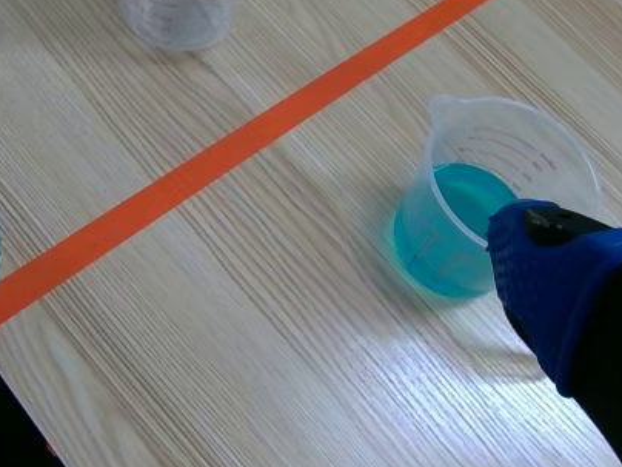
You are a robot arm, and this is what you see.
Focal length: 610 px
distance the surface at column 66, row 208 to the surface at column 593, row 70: 389 mm.
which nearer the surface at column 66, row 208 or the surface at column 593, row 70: The surface at column 66, row 208.
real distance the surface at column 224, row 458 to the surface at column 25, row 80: 245 mm.
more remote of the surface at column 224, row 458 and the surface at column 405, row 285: The surface at column 405, row 285.
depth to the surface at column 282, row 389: 319 mm.
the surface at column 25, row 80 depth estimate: 353 mm.
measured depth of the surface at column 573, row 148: 314 mm.
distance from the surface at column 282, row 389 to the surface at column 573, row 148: 197 mm.
